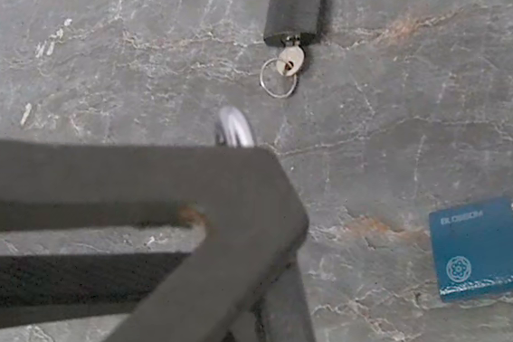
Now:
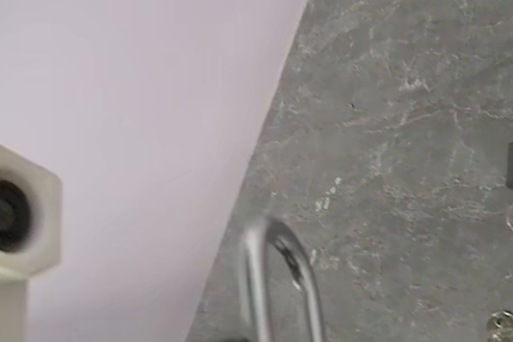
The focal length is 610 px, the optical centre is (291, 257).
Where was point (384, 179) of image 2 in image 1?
[124, 25]
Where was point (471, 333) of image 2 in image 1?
hidden
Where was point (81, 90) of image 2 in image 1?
out of view
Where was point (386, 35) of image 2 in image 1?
out of view
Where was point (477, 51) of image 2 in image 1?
out of view
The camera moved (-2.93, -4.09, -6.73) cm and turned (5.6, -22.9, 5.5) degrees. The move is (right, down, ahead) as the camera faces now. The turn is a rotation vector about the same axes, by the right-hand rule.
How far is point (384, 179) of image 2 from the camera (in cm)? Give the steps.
In image 1: (124, 25)
Lens distortion: small, but non-square pixels can throw off triangulation
Depth ≈ 50.4 cm
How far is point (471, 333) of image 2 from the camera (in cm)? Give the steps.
In image 1: hidden, so can't triangulate
Depth ≈ 39.8 cm
